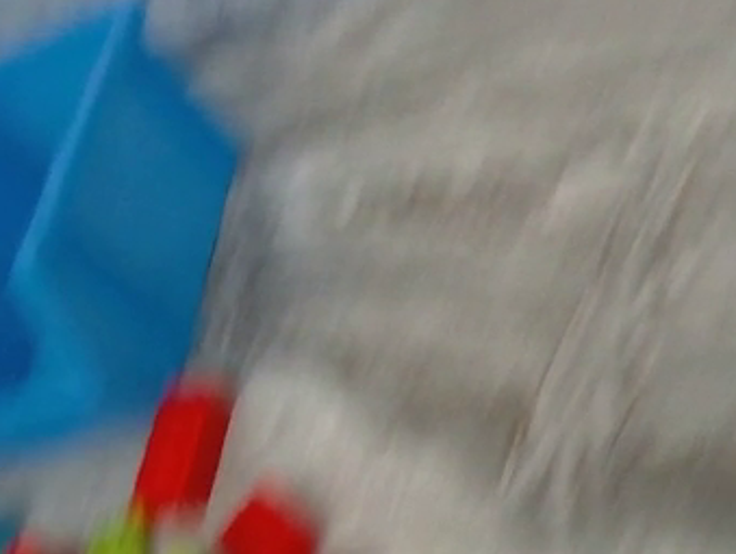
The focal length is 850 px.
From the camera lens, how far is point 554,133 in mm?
424

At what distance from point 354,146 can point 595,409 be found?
0.24 metres

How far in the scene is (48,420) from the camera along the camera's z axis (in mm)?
439

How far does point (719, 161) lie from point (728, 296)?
0.07 meters

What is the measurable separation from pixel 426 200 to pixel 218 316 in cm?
13.3

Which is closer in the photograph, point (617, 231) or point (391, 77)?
point (617, 231)

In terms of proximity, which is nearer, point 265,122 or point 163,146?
point 163,146

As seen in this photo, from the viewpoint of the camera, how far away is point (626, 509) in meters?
0.30

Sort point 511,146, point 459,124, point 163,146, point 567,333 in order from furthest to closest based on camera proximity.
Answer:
1. point 163,146
2. point 459,124
3. point 511,146
4. point 567,333

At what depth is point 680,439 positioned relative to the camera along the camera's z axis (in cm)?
30.0

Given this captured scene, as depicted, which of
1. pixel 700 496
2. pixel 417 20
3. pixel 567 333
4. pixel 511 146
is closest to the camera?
pixel 700 496

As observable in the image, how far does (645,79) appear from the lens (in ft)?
1.35

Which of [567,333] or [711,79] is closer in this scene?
[567,333]

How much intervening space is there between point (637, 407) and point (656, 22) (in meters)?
0.22

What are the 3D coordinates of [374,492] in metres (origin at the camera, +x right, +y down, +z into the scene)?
(0.003, 0.092, 0.360)

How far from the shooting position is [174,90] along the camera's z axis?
0.52 metres

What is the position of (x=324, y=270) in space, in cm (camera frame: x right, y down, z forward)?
(-2.2, -0.3, 45.5)

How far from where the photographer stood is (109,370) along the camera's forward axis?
1.380 ft

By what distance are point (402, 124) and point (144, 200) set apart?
0.484 ft

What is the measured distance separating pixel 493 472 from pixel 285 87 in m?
0.33

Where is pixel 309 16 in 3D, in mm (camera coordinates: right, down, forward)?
(-38, -179, 611)

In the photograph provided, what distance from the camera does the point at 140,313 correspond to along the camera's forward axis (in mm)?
452

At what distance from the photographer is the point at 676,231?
35.3cm
